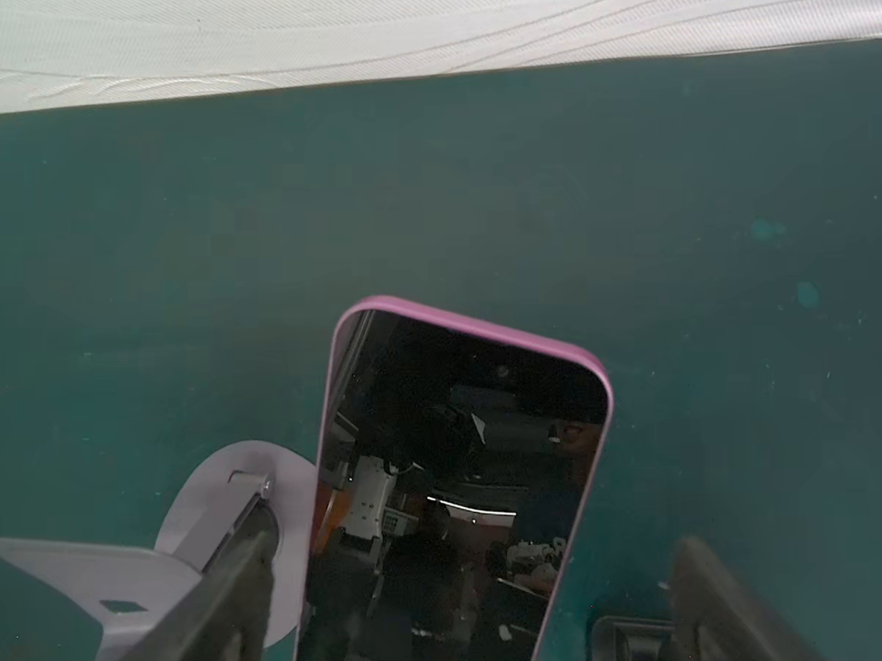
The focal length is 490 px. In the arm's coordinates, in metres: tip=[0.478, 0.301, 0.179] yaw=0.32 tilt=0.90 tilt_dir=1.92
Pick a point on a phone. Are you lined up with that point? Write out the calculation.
Phone: pixel (450, 506)
Where the gripper would land if lowered vertically: (471, 552)
Error right in the image ≈ -0.005 m
Error up in the image ≈ 0.011 m
Image right, in the arm's axes = (cos(yaw), sin(yaw)) = (cos(0.32), sin(0.32)) = (0.949, 0.315)
Image up, in the arm's axes = (-sin(yaw), cos(yaw)) = (-0.315, 0.949)
Move = error right * image right + error up * image up = -0.005 * (0.949, 0.315) + 0.011 * (-0.315, 0.949) = (-0.008, 0.009) m
Target = tip + move = (0.478, 0.301) + (-0.008, 0.009) = (0.470, 0.310) m
Length of the move = sqrt((-0.008)^2 + 0.009^2) = 0.012 m
Lined up (within 0.02 m)? 0.012 < 0.02, so yes
